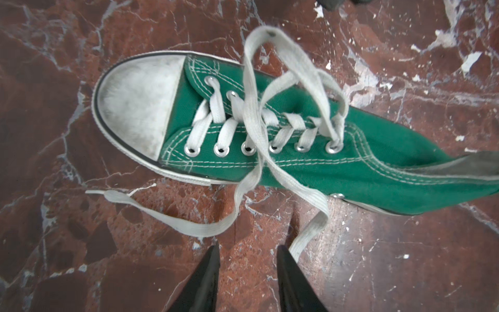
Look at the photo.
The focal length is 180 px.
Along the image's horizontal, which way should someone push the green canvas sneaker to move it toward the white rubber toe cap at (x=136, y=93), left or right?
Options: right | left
left
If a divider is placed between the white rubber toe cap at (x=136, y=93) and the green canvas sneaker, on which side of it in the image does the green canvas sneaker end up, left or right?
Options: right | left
right
